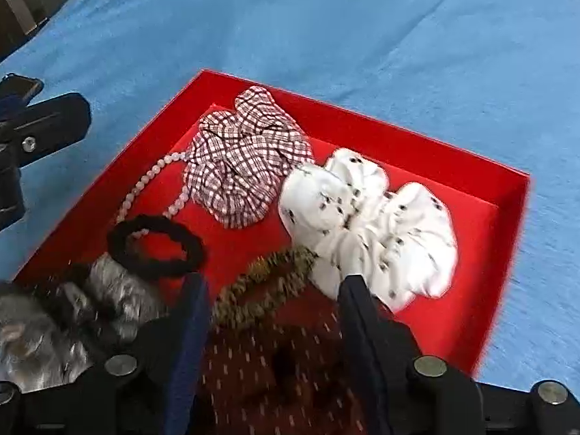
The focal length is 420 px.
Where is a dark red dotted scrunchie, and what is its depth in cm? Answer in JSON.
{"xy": [280, 388], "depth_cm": 14.6}
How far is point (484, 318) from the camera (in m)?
0.172
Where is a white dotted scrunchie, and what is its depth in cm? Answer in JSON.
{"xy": [368, 228], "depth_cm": 20.3}
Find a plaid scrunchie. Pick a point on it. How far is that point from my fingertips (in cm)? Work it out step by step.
Where the fingertips would meet: pixel (274, 291), depth ≈ 12.9 cm
Plaid scrunchie: pixel (245, 153), depth ≈ 24.1 cm
Forward = object depth − fingertip depth = 24.1 − 12.9 = 11.2 cm
Right of the fingertips ≈ -1.6 cm
Down from the fingertips ≈ -4.9 cm
Distance = √(forward² + right² + down²) = √(11.2² + (-1.6)² + (-4.9)²) = 12.3 cm
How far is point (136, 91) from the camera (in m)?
0.351
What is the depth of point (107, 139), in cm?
31.8
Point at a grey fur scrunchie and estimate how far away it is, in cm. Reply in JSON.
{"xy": [54, 320], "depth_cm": 16.9}
